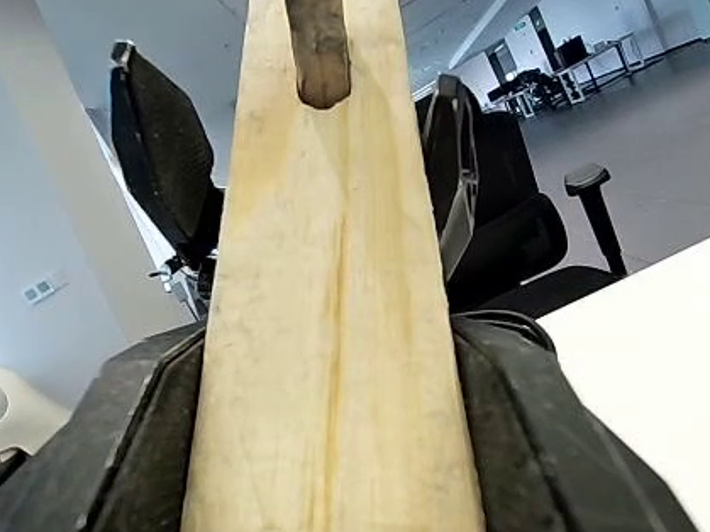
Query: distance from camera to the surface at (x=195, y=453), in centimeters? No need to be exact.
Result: It's 7cm away.
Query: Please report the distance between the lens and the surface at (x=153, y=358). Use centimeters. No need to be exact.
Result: Roughly 7cm from the viewpoint.
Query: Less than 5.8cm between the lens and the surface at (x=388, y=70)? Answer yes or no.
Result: No.
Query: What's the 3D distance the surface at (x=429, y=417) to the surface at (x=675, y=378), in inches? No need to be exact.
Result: It comes to 19in.
